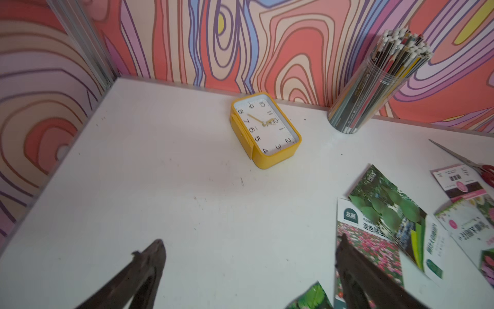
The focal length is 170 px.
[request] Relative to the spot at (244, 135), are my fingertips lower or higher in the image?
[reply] In the image, the fingertips appear lower than the spot at (244, 135).
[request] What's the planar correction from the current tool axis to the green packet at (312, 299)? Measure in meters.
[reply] Aligning the claw with the green packet at (312, 299) in gripper coordinates takes 0.093 m right and 0.199 m down.
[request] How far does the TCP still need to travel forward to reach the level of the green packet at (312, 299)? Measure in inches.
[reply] Moving straight along its axis, the tool tip reaches the level of the green packet at (312, 299) after 2.7 in.
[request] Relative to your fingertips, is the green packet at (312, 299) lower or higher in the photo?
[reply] In the photo, the green packet at (312, 299) appears lower than the fingertips.
